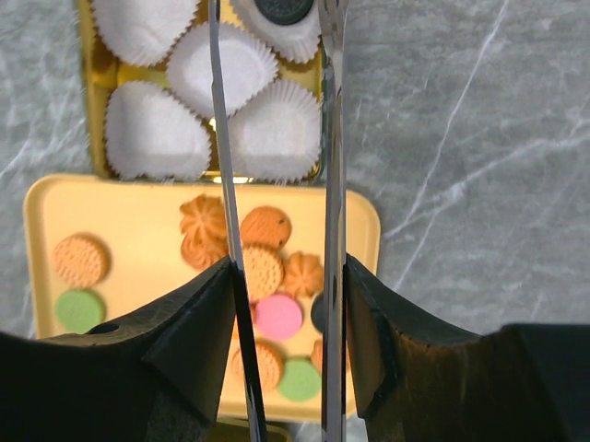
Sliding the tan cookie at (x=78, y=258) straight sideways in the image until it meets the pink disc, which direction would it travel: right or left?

right

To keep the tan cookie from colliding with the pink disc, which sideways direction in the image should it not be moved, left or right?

right

